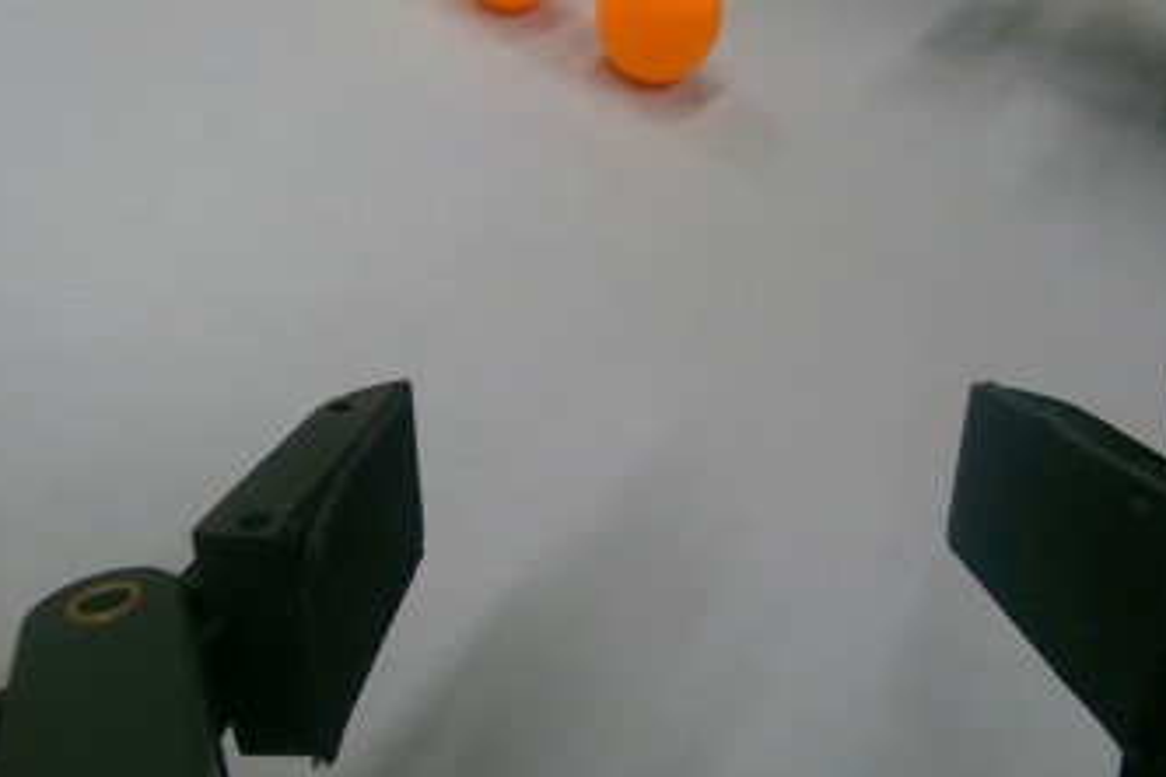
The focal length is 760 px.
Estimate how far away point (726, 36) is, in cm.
28.5
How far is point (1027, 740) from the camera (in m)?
0.143
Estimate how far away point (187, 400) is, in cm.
15.4
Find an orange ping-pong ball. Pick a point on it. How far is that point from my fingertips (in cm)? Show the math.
Where the fingertips would meet: pixel (677, 433), depth ≈ 11.2 cm
Orange ping-pong ball: pixel (656, 50), depth ≈ 23.4 cm
Forward = object depth − fingertip depth = 23.4 − 11.2 = 12.2 cm
Right of the fingertips ≈ 0.5 cm
Down from the fingertips ≈ -11.6 cm
Straight-line distance = √(forward² + right² + down²) = √(12.2² + 0.5² + (-11.6)²) = 16.8 cm
